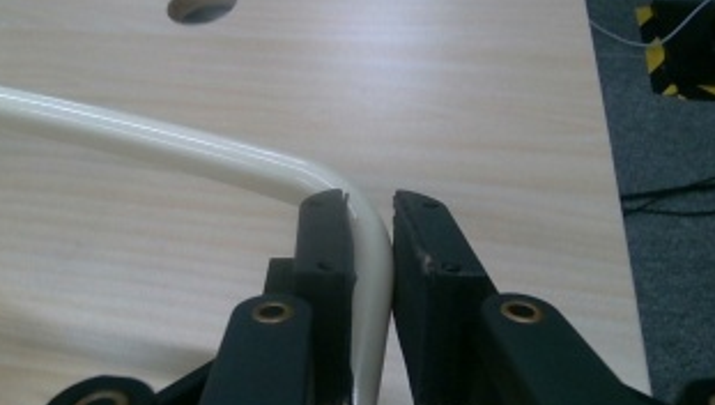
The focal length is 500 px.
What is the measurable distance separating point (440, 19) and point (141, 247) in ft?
0.73

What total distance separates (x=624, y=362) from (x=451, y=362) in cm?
14.9

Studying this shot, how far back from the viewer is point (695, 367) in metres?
0.88

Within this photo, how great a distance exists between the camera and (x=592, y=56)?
0.955ft

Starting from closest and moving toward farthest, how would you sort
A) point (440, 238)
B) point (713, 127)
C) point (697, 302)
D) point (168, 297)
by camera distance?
point (440, 238) < point (168, 297) < point (697, 302) < point (713, 127)

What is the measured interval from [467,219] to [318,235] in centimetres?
16.1

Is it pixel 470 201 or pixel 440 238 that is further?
pixel 470 201

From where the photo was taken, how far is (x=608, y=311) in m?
0.21

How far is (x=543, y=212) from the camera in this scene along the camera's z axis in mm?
233

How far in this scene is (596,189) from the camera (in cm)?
23.9

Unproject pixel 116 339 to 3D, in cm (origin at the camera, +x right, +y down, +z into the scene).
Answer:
(-10.2, 5.8, 20.4)

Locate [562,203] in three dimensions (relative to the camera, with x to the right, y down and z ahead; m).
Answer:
(0.093, 0.000, 0.236)

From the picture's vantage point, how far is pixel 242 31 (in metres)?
0.32

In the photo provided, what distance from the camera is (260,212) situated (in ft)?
0.78

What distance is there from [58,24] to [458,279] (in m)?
0.37

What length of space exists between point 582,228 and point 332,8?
0.687 feet

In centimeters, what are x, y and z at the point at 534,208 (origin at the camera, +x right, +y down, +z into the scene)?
(8.1, 0.3, 23.5)

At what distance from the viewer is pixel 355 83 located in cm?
28.7

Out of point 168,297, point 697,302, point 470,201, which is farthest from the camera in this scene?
point 697,302

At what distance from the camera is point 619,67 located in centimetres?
127.5

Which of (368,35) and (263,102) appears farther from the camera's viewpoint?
(368,35)

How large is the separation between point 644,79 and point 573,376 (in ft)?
4.60

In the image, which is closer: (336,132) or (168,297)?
(168,297)
